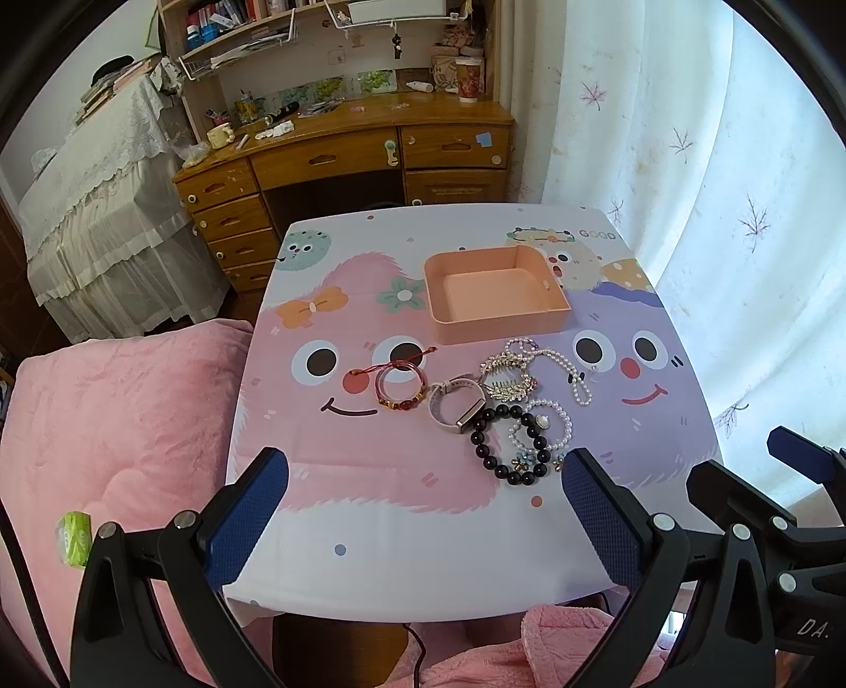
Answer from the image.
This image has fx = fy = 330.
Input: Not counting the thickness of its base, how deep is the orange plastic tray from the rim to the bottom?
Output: 44 millimeters
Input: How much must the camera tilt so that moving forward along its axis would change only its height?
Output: 34°
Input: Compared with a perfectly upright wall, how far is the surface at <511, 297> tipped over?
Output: 89°
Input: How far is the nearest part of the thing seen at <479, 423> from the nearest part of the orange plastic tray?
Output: 93 millimeters
